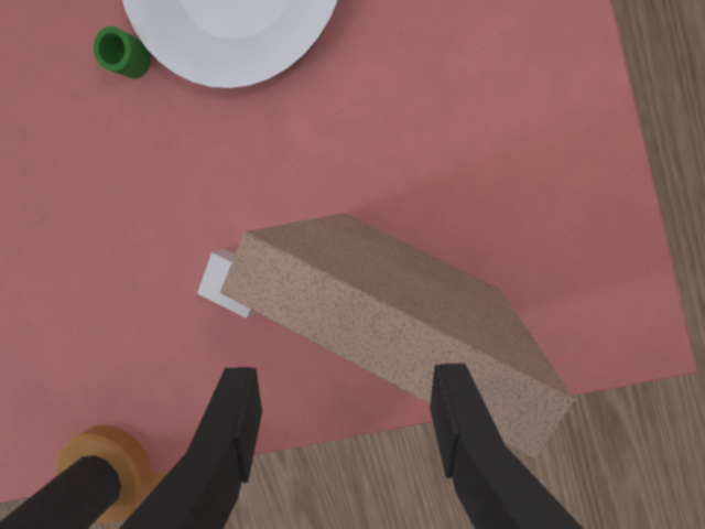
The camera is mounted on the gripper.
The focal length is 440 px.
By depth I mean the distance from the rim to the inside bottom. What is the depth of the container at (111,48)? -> 2.0 centimeters
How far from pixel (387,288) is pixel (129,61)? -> 28.9 centimeters
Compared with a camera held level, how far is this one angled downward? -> 76°
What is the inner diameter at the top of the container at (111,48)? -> 2.3 centimeters
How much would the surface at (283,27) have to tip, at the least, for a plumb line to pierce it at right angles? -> 23°
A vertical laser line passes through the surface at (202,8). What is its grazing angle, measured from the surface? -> 90°
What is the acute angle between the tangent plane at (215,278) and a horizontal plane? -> 0°
